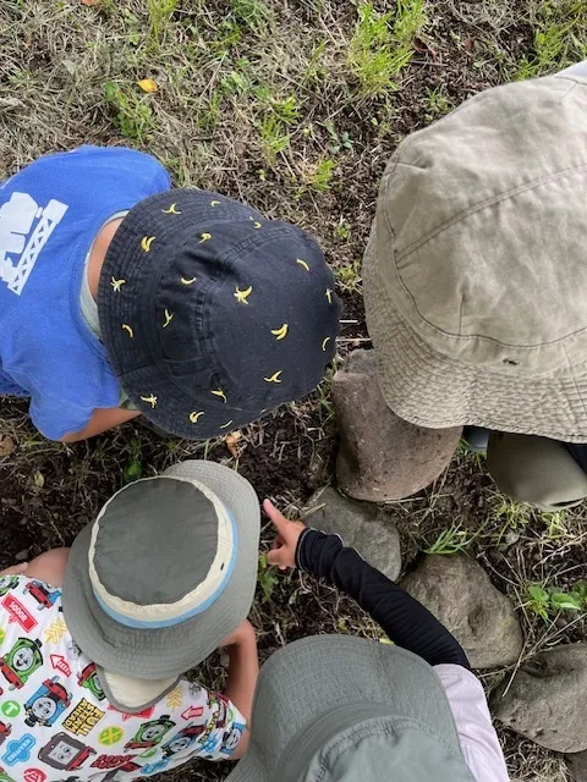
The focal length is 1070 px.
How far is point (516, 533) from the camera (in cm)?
156.9
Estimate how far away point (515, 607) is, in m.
1.55
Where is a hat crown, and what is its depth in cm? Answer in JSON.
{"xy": [160, 551], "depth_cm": 124.7}
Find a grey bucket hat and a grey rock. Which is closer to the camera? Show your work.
Grey bucket hat: at (163, 578), depth ≈ 123.3 cm
Grey rock: at (382, 439), depth ≈ 142.3 cm
Depths: 123.3 < 142.3
Closer to the camera: grey bucket hat
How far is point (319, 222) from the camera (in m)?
1.54
